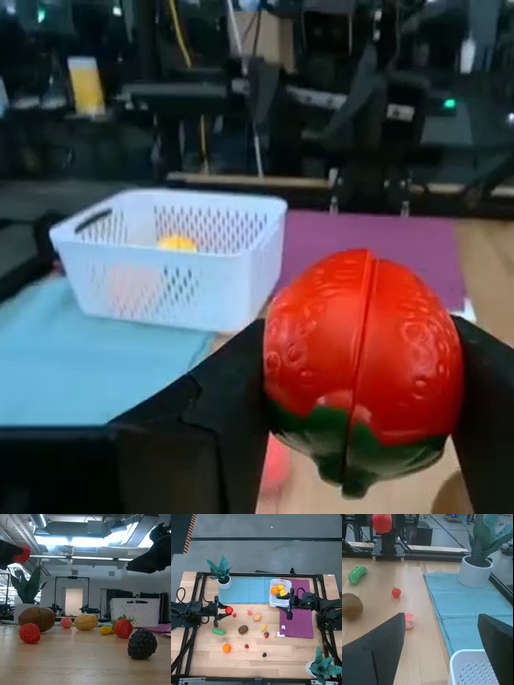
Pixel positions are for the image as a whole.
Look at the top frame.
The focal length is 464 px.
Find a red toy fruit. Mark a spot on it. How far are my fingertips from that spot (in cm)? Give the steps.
Where the fingertips would meet: at (359, 342), depth ≈ 11.0 cm
Red toy fruit: at (364, 356), depth ≈ 7.9 cm
Forward = object depth - fingertip depth = 7.9 - 11.0 = -3.1 cm
Right of the fingertips ≈ -0.2 cm
Down from the fingertips ≈ -0.3 cm
Distance = sqrt(forward^2 + right^2 + down^2) = sqrt((-3.1)^2 + (-0.2)^2 + (-0.3)^2) = 3.1 cm
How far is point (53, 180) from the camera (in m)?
3.558
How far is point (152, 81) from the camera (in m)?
1.093
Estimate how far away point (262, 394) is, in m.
0.085
